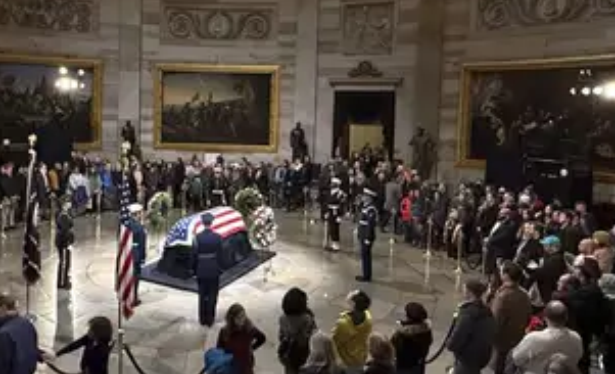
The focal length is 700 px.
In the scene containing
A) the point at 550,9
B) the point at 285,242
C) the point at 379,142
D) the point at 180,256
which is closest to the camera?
the point at 180,256

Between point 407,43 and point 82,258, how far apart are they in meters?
13.9

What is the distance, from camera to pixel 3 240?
15.0 meters

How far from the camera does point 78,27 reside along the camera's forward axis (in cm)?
2328

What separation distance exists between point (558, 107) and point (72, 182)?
42.9 ft

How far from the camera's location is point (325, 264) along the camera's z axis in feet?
47.0

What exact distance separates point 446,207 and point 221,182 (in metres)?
6.83

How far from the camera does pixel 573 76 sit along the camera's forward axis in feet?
63.0

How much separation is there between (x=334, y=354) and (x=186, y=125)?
65.9ft

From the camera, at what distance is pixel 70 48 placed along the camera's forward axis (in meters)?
23.1

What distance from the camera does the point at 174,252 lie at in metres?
12.8

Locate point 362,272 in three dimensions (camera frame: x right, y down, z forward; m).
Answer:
(0.99, 1.62, 13.41)

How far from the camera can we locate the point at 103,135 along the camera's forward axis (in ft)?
78.4

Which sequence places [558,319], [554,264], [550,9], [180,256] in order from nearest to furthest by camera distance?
[558,319] → [554,264] → [180,256] → [550,9]

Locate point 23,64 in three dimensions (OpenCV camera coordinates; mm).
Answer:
(-9253, -4001, 21723)

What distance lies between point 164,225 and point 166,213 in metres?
0.40

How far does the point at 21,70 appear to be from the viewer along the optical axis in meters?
21.7

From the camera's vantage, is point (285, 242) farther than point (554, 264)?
Yes

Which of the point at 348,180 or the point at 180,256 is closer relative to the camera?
the point at 180,256

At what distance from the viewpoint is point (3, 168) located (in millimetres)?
16238

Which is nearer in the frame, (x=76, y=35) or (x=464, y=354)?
(x=464, y=354)

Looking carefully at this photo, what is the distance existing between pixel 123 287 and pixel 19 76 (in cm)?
1523

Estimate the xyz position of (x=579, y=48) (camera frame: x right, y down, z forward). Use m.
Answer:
(6.91, -3.59, 19.19)
